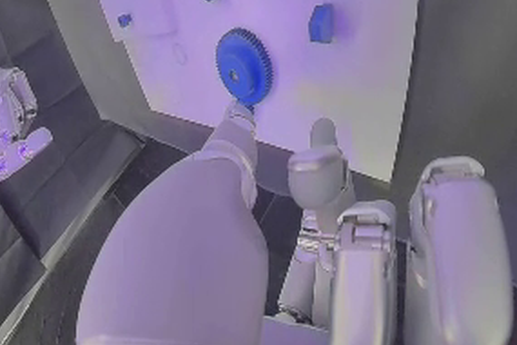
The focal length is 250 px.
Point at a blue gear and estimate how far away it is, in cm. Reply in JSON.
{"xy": [245, 68], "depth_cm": 20.4}
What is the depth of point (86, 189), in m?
1.12
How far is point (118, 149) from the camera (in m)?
1.29
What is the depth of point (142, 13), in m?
0.24
